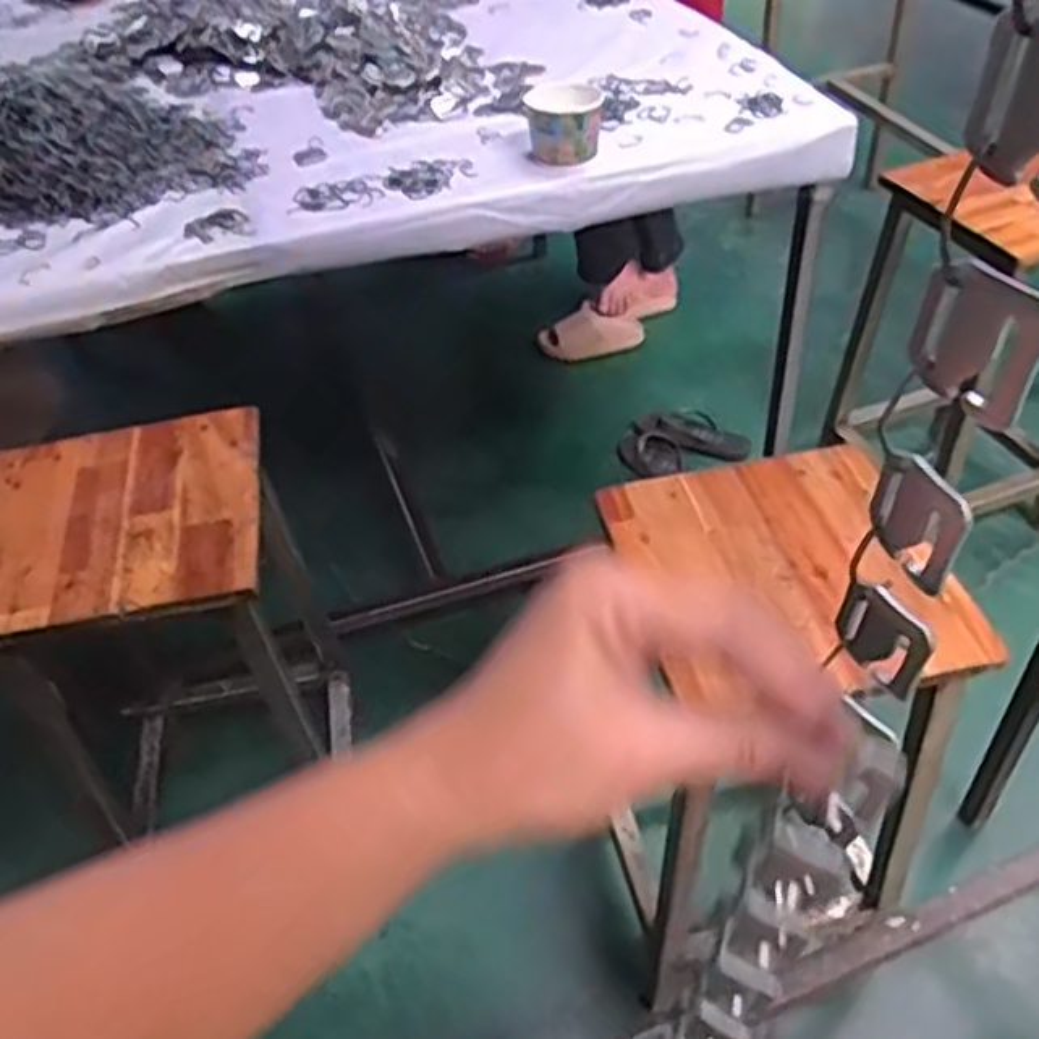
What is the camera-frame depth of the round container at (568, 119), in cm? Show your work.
Edge pixels: (563, 82), (563, 166)
Physical size across the view ~ 10.3 cm
Apparent size = 166 - 82 = 84 px
Focal length ~ 1010 px
Distance = focal length * physical size / apparent size = 1010 * 10.3 / 84 = 123.8 cm
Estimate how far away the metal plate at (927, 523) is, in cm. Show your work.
Edge pixels: (888, 452), (935, 595)
Physical size across the view ~ 4.3 cm
Apparent size = sqrt((935 - 888)**2 + (595 - 452)**2) = 151 px
Distance = focal length * physical size / apparent size = 1010 * 4.3 / 151 = 28.8 cm
